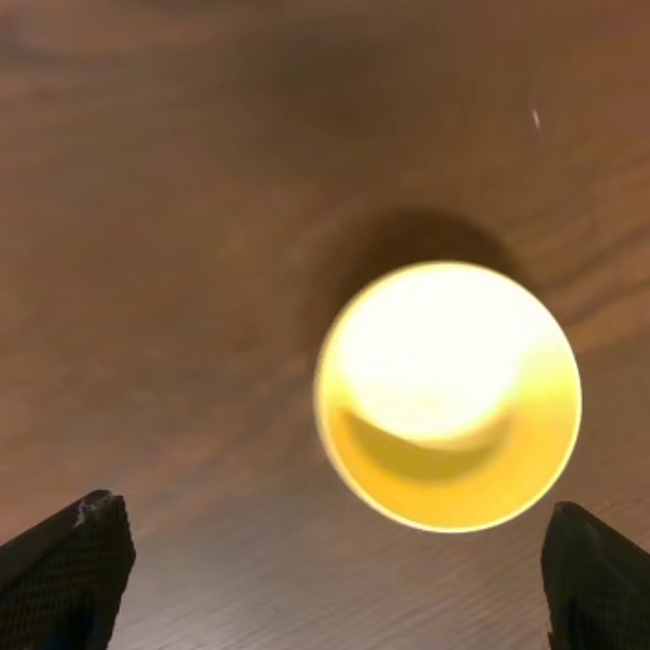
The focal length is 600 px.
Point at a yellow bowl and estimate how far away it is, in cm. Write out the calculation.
Location: (450, 483)
Opposite edges: (447, 263), (447, 531)
Apparent span = 531 - 263 = 268 px
True span ≈ 12.1 cm
Distance = focal length × true span / apparent span = 600 × 12.1 / 268 = 27.1 cm
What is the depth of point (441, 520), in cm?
26.8
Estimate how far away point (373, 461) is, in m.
0.30
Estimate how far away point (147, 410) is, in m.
0.30
